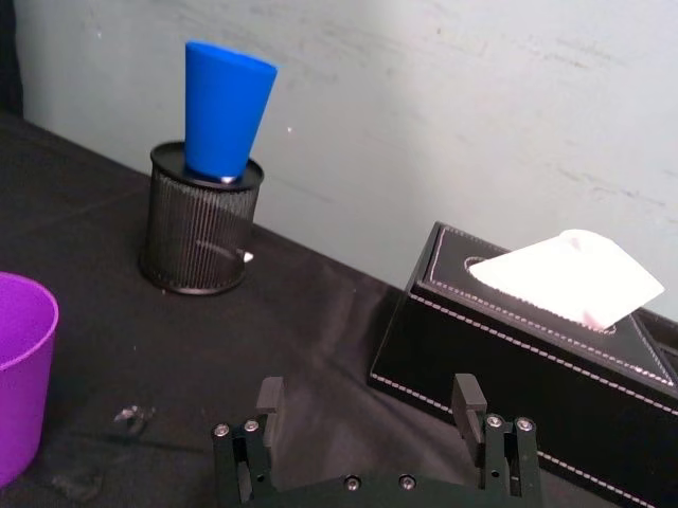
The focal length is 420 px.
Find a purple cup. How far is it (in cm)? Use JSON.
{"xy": [29, 309], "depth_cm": 18.5}
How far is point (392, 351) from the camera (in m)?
0.285
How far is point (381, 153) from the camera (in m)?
0.653
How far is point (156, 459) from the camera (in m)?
0.213
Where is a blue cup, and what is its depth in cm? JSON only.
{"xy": [229, 84], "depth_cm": 26.4}
